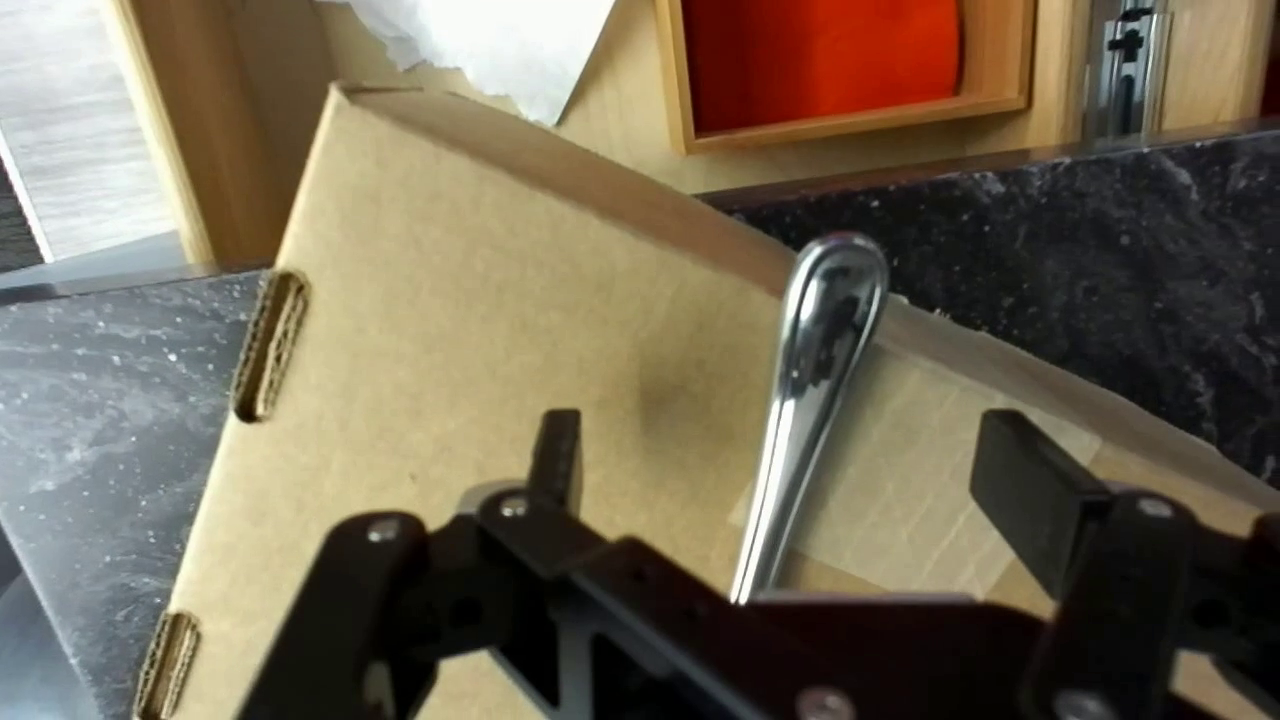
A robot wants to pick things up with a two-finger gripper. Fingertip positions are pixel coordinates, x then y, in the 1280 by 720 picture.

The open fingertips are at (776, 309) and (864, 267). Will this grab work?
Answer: No

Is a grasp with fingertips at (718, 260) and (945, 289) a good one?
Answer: Yes

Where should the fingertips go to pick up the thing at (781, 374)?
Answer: [[729, 327], [913, 248]]

